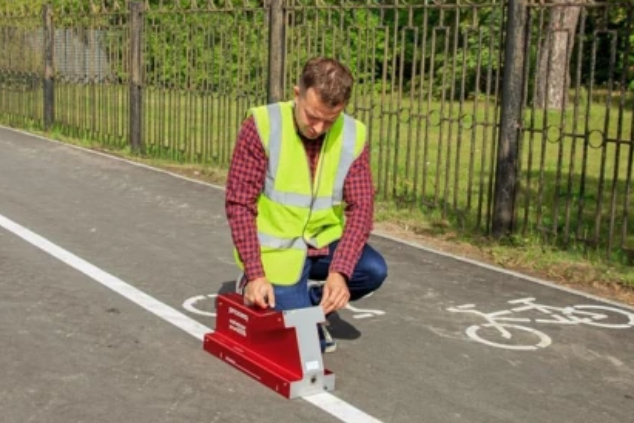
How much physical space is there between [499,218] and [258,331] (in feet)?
16.0

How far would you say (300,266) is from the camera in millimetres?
5415

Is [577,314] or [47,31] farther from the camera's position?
[47,31]

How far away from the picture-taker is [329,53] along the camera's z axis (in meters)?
12.3

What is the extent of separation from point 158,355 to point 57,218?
15.6 ft

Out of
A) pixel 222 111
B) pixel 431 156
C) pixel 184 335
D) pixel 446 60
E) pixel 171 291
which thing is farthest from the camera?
pixel 431 156

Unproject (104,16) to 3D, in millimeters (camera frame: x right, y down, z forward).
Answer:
(-3534, -3243, 16573)

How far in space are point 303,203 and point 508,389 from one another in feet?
4.96

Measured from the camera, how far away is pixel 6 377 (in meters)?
5.18

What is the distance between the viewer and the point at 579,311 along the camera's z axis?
23.4ft

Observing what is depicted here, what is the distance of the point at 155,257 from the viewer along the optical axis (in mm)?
8326

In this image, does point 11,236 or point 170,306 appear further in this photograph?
point 11,236

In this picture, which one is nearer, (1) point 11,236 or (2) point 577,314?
(2) point 577,314

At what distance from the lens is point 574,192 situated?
14531 mm

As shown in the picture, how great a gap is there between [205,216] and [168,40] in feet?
19.0

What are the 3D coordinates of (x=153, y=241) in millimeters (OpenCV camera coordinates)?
(-1488, 276, 9008)

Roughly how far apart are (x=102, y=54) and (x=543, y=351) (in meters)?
12.4

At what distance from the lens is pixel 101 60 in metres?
16.8

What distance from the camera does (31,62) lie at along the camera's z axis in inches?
777

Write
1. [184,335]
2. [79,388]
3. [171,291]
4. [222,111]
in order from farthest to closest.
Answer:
[222,111] > [171,291] > [184,335] > [79,388]

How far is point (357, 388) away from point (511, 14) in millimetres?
5192

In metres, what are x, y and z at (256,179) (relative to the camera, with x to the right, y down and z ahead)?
(-0.32, -0.17, 5.23)

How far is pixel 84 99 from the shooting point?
18.0m
